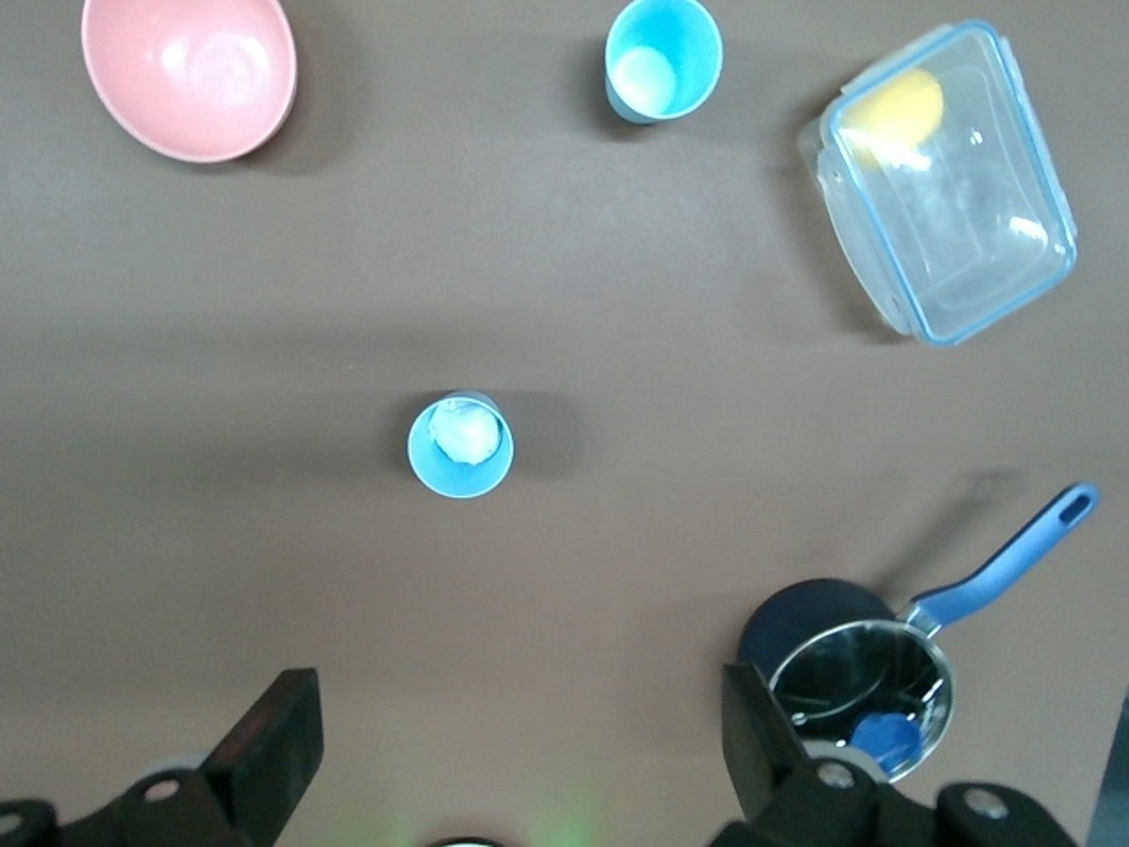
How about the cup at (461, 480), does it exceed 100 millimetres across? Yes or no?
No.

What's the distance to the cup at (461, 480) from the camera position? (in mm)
535 millimetres.

